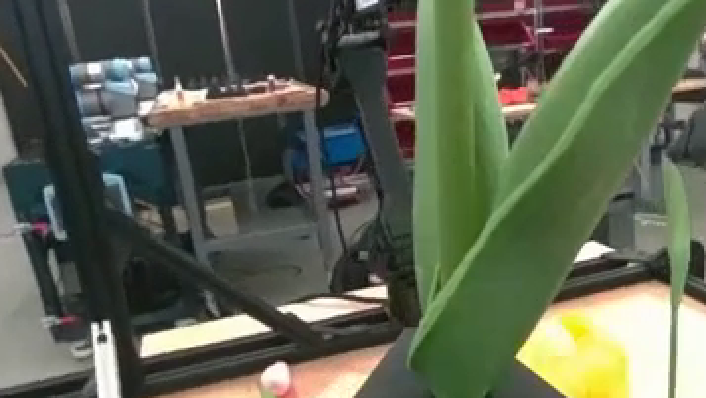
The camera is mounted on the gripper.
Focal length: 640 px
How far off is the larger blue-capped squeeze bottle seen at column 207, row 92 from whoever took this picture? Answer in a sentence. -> I don't see a larger blue-capped squeeze bottle.
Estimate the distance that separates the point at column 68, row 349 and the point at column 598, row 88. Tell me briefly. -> Around 3.11 m, point to point.
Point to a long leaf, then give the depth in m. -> column 586, row 139, 0.07 m
